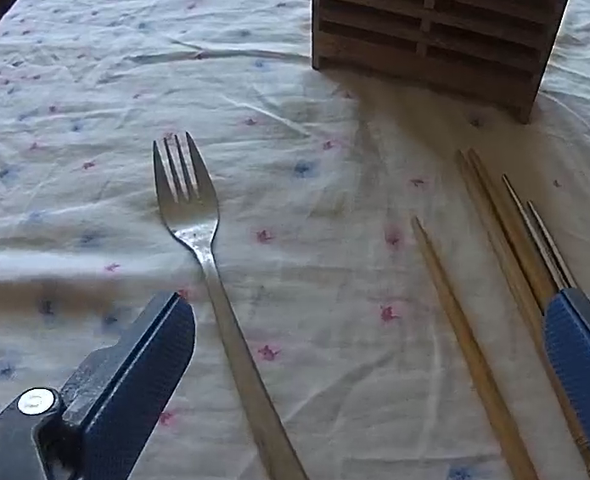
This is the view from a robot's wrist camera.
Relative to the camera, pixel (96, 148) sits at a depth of 0.273 m.
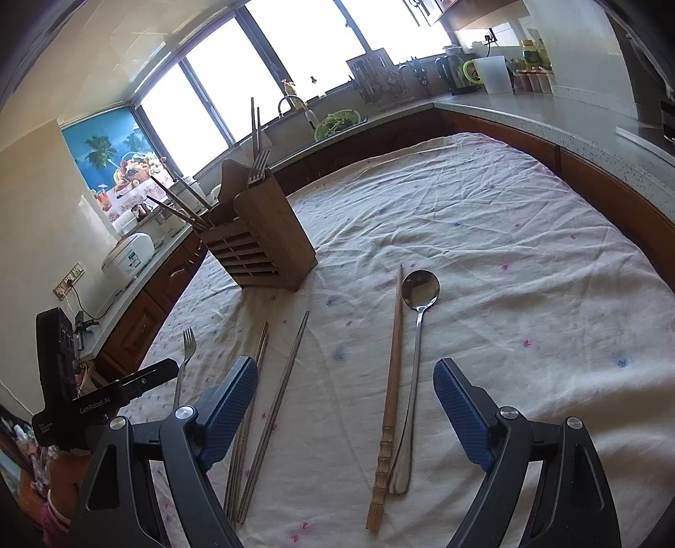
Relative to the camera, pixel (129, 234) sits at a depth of 1.316 m.
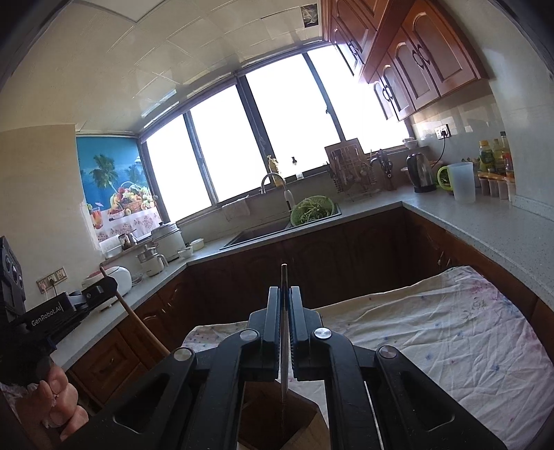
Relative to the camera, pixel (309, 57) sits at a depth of 1.438 m.
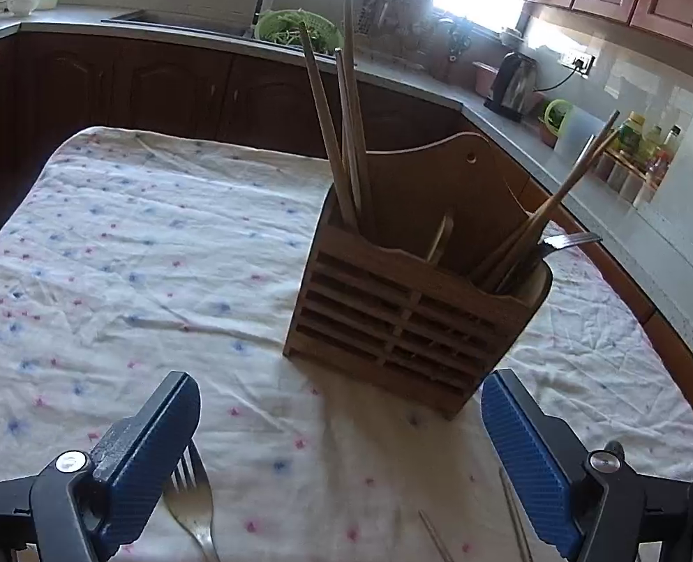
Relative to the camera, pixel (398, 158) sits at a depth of 0.285 m.
